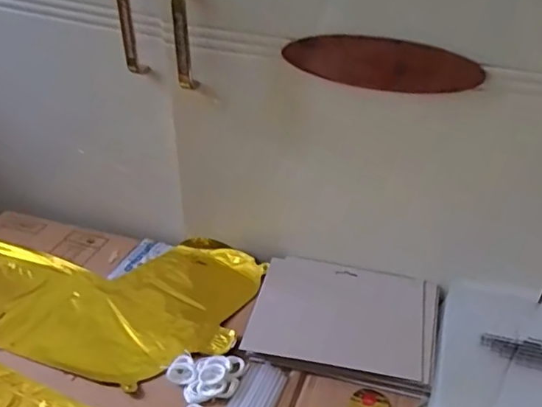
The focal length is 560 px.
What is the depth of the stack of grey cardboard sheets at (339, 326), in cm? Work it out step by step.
Edge pixels: (254, 301), (437, 341)
True span ≈ 21.3 cm
Span in pixels = √((437 − 254)² + (341 − 301)²) = 187 px
Depth = focal length × true span ÷ span in pixels = 560 × 21.3 ÷ 187 = 63.8 cm
